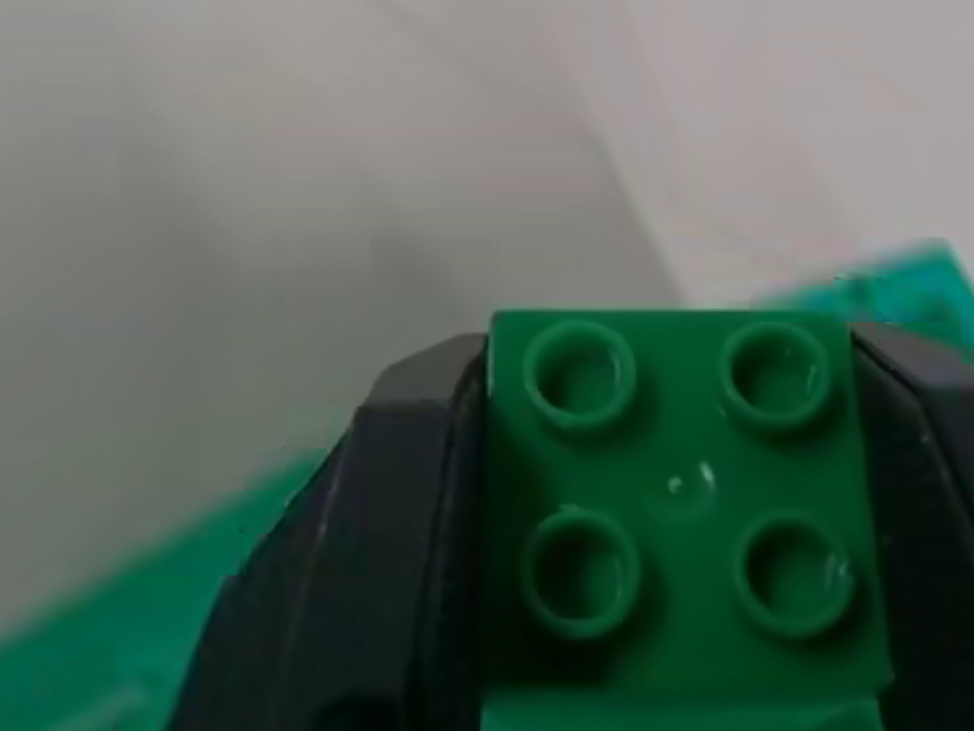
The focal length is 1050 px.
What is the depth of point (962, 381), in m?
0.08
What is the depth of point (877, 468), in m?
0.08
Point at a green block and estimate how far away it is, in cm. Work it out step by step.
Pixel: (679, 537)
Edges: (687, 312), (687, 727)
Span in pixels = 727 - 312 = 415 px
True span ≈ 3.3 cm
Depth = focal length × true span / span in pixels = 1050 × 3.3 / 415 = 8.3 cm
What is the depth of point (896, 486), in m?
0.08
